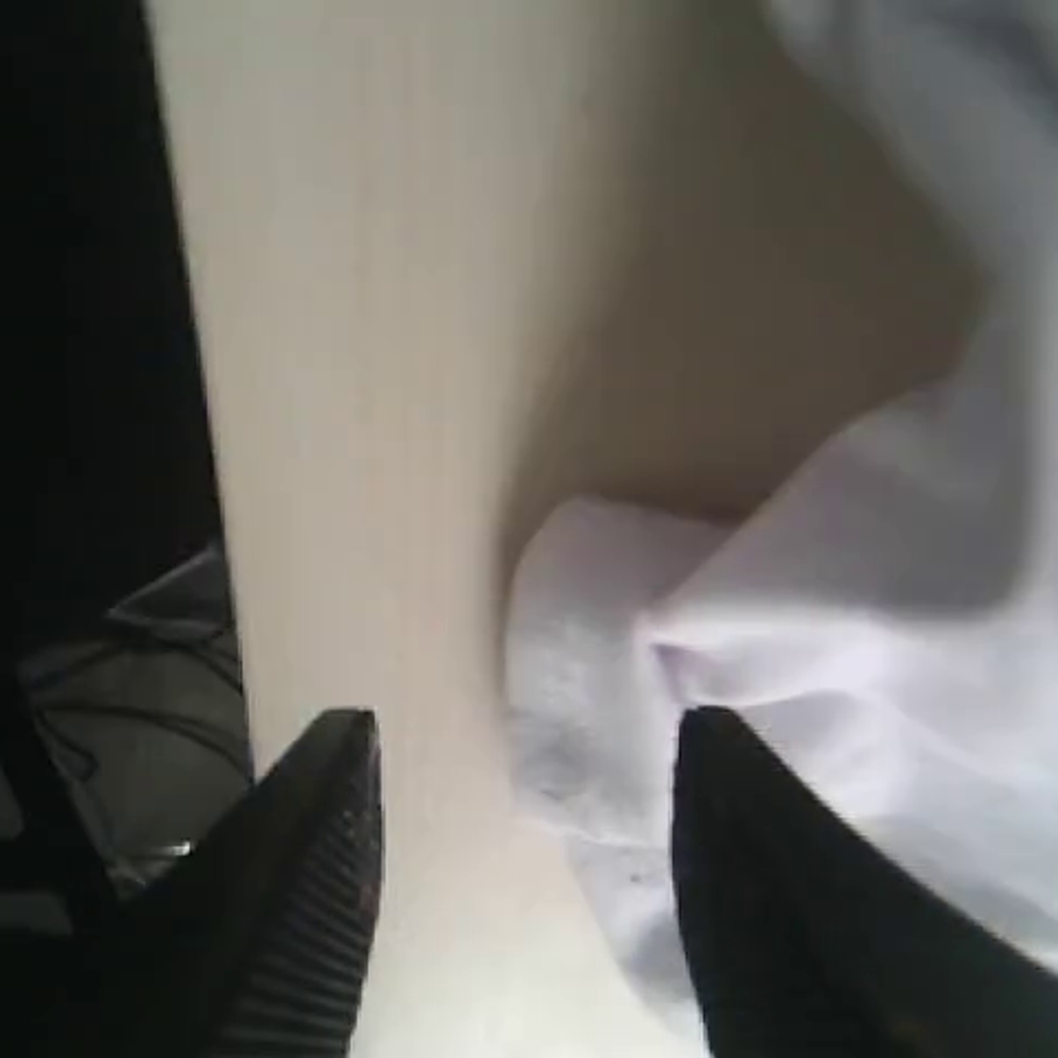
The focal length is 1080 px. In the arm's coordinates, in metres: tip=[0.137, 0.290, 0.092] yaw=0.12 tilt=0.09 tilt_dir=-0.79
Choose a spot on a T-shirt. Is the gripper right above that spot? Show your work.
T-shirt: at (922, 598)
Spot straight below the gripper: (497, 452)
Offset right in the image ≈ 0.079 m
Offset up in the image ≈ -0.021 m
Image right, in the arm's axes = (cos(yaw), sin(yaw)) = (cos(0.12), sin(0.12)) = (0.993, 0.120)
Image up, in the arm's axes = (-sin(yaw), cos(yaw)) = (-0.120, 0.993)
Move = offset right · image right + offset up · image up = 0.079 · (0.993, 0.120) + (-0.021) · (-0.120, 0.993) = (0.081, -0.011) m
Target = tip + move = (0.137, 0.290) + (0.081, -0.011) = (0.218, 0.279) m
Length of the move = √(0.081² + (-0.011)²) = 0.082 m
Lined up (within 0.02 m)? 0.082 ≥ 0.02, so no
